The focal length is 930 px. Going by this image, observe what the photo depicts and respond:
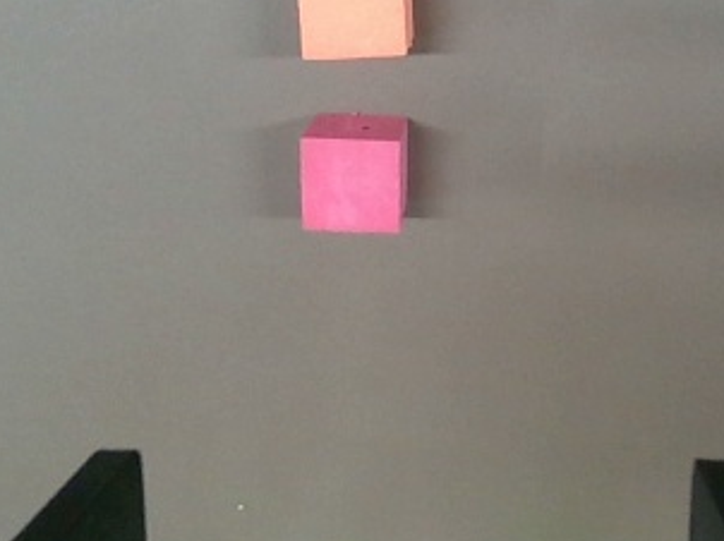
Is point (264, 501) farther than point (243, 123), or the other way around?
point (264, 501)

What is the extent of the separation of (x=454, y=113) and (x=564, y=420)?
0.786 ft

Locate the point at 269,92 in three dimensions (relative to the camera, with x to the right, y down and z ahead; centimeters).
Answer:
(-5.9, -11.6, 60.5)

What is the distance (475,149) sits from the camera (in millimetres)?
603

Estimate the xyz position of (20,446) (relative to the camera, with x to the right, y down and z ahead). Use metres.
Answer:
(-0.246, 0.125, 0.729)

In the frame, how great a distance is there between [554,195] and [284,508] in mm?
314

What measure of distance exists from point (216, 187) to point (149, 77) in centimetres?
8.4

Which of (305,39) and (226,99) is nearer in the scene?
(305,39)

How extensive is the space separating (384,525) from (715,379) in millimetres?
268

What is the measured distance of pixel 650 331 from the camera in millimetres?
639

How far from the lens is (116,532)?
15.1 centimetres

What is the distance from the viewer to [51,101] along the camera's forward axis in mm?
624

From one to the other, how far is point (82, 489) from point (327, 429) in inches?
21.93

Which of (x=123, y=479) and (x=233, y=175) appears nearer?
(x=123, y=479)

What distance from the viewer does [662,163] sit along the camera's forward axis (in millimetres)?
593

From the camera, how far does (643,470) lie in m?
0.68

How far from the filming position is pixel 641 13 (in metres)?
0.56

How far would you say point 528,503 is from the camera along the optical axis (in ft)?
2.31

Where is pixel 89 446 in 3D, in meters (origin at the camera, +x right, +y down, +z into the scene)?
(-0.195, 0.125, 0.723)

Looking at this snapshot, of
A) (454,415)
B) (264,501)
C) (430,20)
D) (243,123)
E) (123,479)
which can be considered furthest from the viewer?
(264,501)

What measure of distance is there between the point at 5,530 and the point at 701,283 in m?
0.55

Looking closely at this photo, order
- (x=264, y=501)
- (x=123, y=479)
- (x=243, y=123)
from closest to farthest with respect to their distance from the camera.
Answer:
(x=123, y=479)
(x=243, y=123)
(x=264, y=501)

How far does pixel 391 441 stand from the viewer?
694 millimetres
